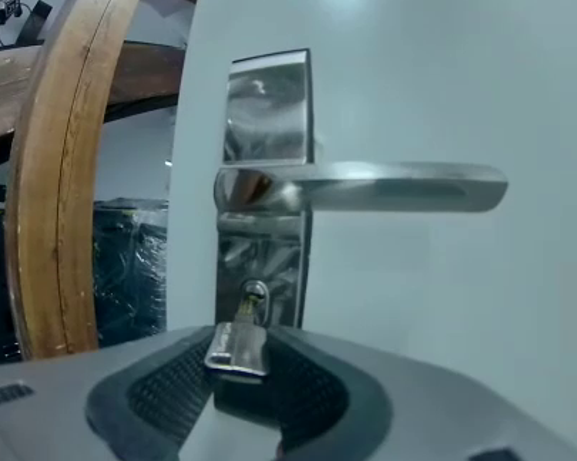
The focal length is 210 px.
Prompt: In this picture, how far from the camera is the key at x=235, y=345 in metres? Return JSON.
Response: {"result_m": 0.098}

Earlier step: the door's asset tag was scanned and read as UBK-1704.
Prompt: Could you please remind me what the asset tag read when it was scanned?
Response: The asset tag read UBK-1704.

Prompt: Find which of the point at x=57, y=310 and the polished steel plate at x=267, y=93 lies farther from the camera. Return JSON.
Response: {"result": "point at x=57, y=310"}

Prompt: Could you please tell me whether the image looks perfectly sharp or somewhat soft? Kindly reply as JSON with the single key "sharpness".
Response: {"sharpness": "somewhat soft"}

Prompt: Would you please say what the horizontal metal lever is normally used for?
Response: Opening a door.

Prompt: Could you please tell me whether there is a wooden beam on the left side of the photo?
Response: Yes, there is a wooden beam on the left side.

